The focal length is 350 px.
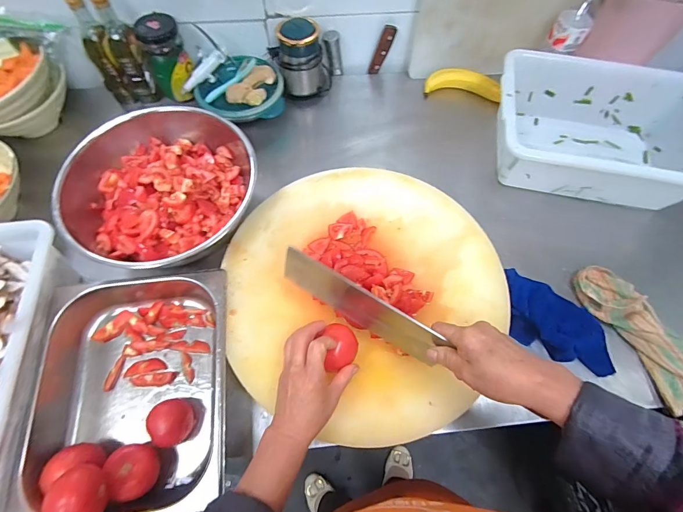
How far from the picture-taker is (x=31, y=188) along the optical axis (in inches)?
30.78

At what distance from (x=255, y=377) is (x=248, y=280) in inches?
5.92

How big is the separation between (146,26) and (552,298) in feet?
2.870

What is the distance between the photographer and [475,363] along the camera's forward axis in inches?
13.53

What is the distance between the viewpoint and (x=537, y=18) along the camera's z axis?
2.484ft

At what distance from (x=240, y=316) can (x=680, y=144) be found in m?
0.904

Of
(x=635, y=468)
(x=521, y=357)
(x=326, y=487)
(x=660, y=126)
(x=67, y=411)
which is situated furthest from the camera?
(x=326, y=487)

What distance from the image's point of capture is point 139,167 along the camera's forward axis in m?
0.607

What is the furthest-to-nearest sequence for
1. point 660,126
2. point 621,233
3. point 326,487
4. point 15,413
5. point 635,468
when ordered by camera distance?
point 326,487 → point 660,126 → point 621,233 → point 15,413 → point 635,468

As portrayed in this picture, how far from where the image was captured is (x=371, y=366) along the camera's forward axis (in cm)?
50.7

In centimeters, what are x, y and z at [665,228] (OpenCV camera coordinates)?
(61.5, -5.2, 66.5)

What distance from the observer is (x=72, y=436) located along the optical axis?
515 mm

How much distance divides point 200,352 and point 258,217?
24.0cm

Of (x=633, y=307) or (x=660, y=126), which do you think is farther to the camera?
(x=660, y=126)

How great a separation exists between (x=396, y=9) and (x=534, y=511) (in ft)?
4.701

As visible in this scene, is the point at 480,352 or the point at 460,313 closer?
the point at 480,352

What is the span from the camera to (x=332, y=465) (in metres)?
1.149

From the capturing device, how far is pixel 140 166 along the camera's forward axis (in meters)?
0.608

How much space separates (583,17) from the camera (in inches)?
27.59

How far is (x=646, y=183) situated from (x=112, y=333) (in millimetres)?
975

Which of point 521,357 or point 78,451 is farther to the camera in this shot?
point 78,451

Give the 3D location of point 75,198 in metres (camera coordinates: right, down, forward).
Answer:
(-0.447, -0.096, 0.590)

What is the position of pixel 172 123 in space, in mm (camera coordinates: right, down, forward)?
(-334, -262, 695)
